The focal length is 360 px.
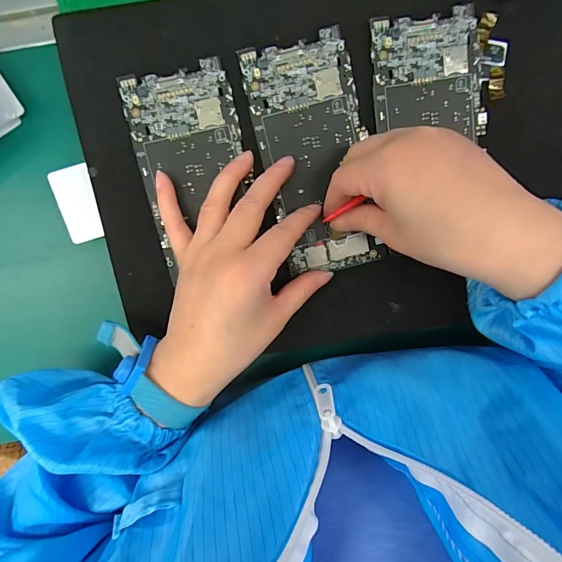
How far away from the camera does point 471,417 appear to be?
20.1 centimetres

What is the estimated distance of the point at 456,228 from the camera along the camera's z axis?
17.7 cm

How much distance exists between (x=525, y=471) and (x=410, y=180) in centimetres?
15.0

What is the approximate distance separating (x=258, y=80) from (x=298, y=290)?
0.465 ft

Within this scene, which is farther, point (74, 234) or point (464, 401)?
point (74, 234)

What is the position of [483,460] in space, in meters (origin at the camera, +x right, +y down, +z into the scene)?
(0.102, 0.091, 0.183)

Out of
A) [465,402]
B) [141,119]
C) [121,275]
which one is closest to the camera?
[465,402]

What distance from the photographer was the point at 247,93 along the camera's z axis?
24.3 centimetres

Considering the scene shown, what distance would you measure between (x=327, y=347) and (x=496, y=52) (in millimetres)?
243

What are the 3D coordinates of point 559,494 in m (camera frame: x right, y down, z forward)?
(0.123, 0.094, 0.160)

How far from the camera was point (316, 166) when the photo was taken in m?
0.255

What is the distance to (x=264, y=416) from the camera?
21.6 centimetres

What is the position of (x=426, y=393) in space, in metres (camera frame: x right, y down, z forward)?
(0.085, 0.065, 0.211)

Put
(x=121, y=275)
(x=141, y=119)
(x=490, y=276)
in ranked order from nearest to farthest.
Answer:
(x=490, y=276)
(x=141, y=119)
(x=121, y=275)

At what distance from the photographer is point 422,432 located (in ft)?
0.647

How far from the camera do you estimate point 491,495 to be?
17.1cm

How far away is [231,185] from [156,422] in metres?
0.157

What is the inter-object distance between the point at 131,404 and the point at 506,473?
0.211 meters

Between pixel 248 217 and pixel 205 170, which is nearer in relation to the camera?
pixel 248 217

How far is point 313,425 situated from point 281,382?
0.052m

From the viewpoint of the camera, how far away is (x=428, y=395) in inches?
8.27

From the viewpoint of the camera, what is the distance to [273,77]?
0.790 ft

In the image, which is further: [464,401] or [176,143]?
[176,143]
